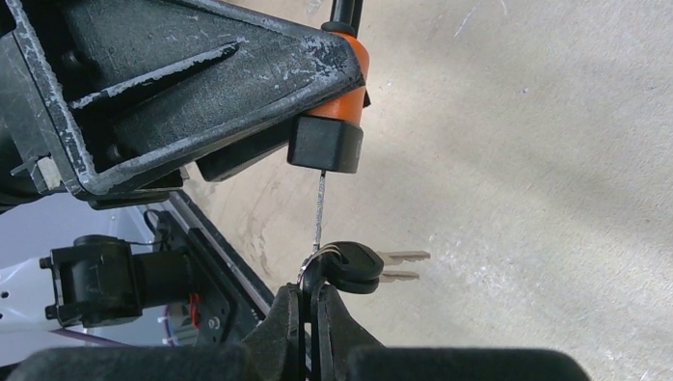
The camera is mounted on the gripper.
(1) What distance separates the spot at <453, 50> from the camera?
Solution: 10.2 in
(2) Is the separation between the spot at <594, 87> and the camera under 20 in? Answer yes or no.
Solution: yes
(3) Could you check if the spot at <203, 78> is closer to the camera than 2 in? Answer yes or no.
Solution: no
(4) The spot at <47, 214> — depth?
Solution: 25.5 in
